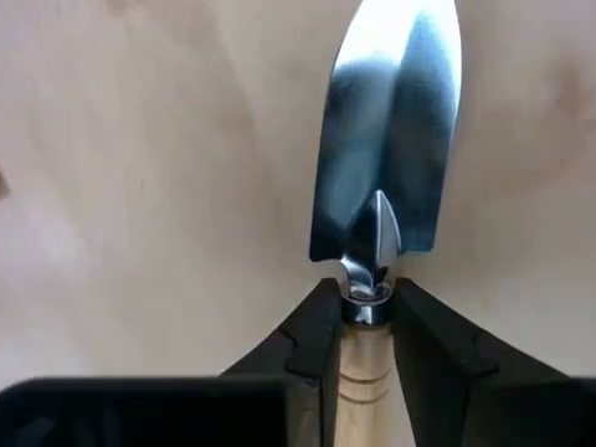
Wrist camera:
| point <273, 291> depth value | 13 centimeters |
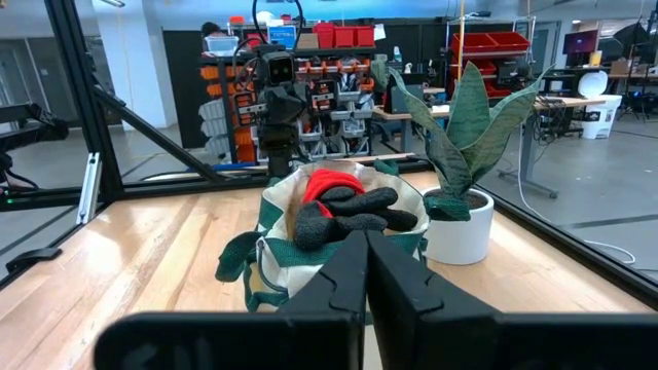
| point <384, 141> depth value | 357 centimeters |
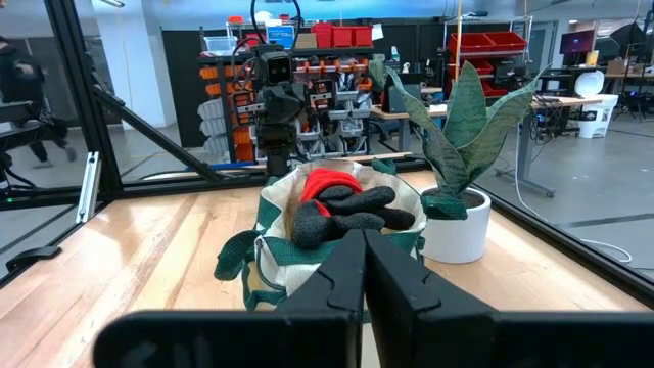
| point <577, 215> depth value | 236 centimeters |
